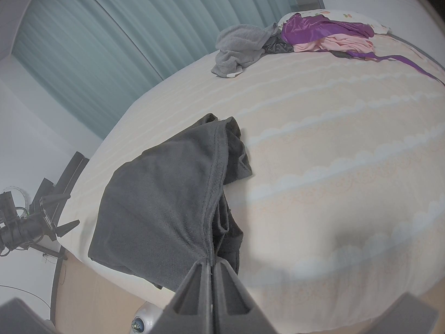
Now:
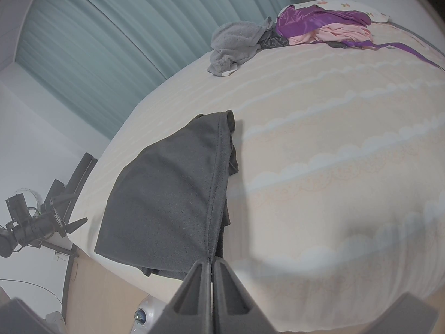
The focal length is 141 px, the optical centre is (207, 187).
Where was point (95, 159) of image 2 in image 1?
[86, 159]
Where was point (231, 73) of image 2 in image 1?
[237, 75]
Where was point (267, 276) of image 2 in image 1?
[299, 280]
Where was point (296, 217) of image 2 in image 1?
[323, 219]
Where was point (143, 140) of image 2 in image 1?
[141, 139]
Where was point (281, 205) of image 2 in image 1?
[307, 208]
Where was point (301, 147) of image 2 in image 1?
[320, 151]
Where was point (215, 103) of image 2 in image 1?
[223, 103]
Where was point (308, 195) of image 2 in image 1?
[332, 198]
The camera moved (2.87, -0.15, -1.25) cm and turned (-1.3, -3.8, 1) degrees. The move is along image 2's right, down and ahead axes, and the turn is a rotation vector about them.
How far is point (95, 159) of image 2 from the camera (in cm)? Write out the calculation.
In image 1: (86, 159)
Lens distortion: too large to triangulate
Depth ≈ 195.7 cm
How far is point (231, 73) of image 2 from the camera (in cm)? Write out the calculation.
In image 1: (237, 75)
Lens distortion: too large to triangulate
Depth ≈ 31.7 cm
